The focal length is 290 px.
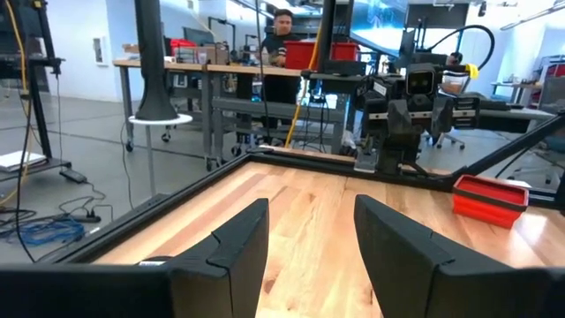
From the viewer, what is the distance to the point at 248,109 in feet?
8.31

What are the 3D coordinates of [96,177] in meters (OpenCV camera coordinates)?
(-1.628, 0.141, 2.457)

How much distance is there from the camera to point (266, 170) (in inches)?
28.64

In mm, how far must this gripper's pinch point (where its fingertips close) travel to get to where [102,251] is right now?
377

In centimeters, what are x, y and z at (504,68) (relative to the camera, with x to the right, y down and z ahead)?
(352.1, -149.4, 453.4)

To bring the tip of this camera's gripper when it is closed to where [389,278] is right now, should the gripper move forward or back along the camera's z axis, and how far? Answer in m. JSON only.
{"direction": "back", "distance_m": 0.031}

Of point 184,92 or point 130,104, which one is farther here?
point 184,92

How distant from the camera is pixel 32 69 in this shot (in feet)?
6.93

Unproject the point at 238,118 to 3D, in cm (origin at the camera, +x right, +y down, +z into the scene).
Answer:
(-46.3, -43.2, 288.9)

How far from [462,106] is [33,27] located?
2.69 meters

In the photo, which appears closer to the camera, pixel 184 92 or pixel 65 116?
pixel 184 92

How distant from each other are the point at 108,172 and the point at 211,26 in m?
3.60

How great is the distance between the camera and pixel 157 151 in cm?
327.5

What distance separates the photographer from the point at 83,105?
522.1 cm

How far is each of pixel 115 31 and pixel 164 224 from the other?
20.319ft

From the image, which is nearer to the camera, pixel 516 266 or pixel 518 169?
pixel 516 266

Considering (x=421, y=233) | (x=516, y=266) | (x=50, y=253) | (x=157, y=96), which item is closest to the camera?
(x=421, y=233)

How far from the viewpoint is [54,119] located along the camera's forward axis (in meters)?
4.10

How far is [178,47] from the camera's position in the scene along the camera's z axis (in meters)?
3.00

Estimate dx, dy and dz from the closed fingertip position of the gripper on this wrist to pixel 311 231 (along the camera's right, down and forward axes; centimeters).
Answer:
(3.2, 9.4, 35.1)

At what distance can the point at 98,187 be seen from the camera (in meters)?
2.27

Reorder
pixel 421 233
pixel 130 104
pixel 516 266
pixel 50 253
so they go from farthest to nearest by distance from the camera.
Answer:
pixel 130 104 → pixel 50 253 → pixel 516 266 → pixel 421 233

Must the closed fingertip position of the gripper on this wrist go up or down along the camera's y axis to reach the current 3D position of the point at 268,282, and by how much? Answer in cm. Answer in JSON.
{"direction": "down", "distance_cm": 12.7}

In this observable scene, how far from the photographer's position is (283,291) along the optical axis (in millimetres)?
333

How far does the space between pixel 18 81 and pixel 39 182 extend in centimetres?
78.6

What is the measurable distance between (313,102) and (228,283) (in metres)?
1.18

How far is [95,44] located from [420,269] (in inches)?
260.89
